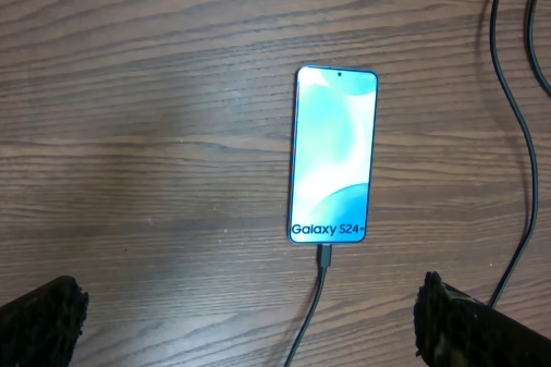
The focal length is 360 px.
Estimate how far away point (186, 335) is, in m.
0.321
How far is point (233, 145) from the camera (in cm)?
30.8
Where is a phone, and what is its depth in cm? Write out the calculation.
Position in the image: (337, 89)
Opposite edges: (327, 243), (338, 68)
Size in pixels = √((338 - 327)² + (243 - 68)²) = 175 px
Actual size ≈ 15.7 cm
Depth = focal length × actual size / size in pixels = 360 × 15.7 / 175 = 32.3 cm
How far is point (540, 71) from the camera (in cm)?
35.3
